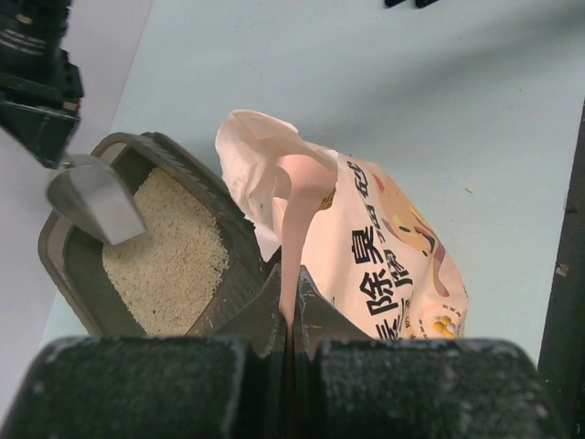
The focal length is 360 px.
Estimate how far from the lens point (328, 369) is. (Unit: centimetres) ~3.5 centimetres
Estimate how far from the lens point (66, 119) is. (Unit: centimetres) ~31.1 centimetres
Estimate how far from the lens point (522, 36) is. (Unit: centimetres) ~39.0 centimetres
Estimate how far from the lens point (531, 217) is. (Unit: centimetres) ~35.1 centimetres
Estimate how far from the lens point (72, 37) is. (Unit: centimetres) ~57.4 centimetres
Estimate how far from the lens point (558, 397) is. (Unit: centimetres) ~31.5 centimetres
